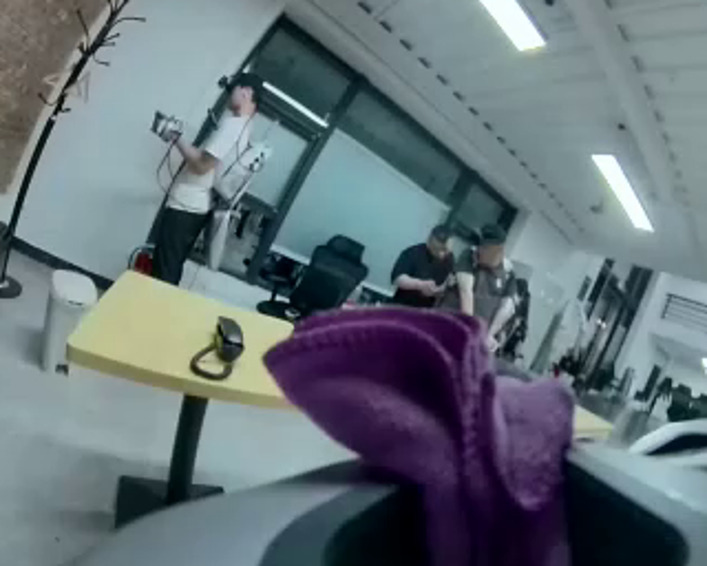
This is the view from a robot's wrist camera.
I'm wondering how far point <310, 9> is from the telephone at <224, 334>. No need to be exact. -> approx. 2.5 meters
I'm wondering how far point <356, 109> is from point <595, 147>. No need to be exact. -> approx. 2.1 meters
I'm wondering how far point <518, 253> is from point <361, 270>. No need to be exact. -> approx. 2.0 meters
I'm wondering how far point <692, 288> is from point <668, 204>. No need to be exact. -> approx. 2.4 meters
